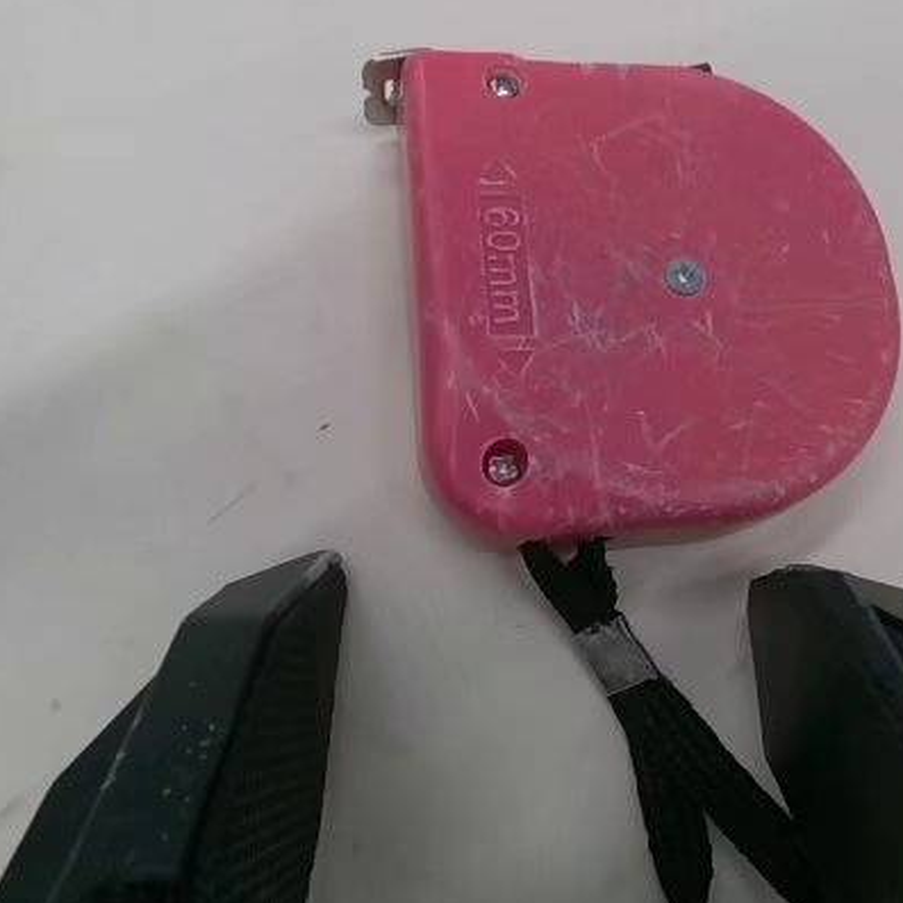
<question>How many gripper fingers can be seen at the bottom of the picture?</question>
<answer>There are two gripper fingers.</answer>
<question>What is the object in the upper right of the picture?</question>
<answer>A pink tape measure</answer>
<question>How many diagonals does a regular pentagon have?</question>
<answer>A regular pentagon has five diagonals.</answer>
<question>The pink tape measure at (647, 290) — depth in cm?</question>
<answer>9.6 cm.</answer>
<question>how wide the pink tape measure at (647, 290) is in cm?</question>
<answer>5.5 cm.</answer>
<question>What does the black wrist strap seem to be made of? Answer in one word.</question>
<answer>Fabric</answer>
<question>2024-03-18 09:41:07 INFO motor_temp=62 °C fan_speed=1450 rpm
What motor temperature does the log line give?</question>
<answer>The log line gives a motor temperature of 62 °C.</answer>
